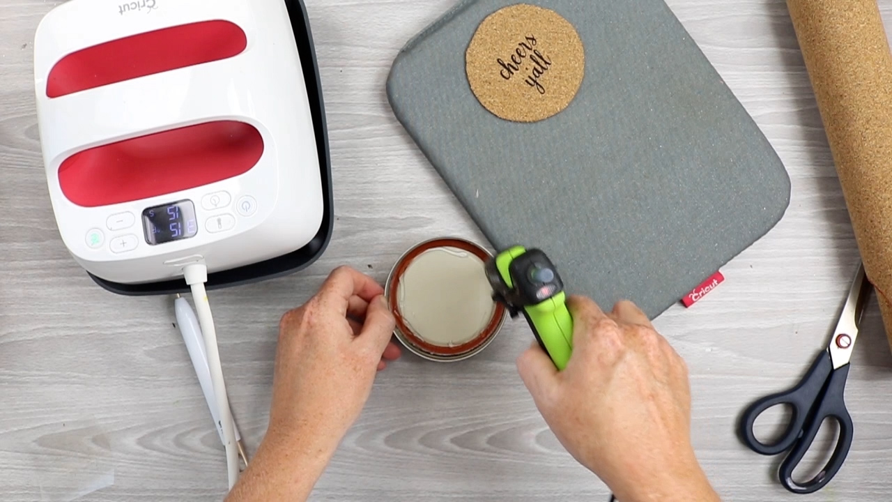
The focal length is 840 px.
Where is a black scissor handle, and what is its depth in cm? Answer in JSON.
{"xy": [809, 433], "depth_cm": 67.8}
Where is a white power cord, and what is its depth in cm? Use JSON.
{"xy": [213, 364], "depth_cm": 62.0}
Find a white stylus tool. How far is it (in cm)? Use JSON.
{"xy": [201, 364], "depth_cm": 66.7}
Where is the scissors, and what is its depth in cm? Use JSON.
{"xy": [815, 399], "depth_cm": 68.6}
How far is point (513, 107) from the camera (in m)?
0.680
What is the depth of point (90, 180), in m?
0.595
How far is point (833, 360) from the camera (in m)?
0.681
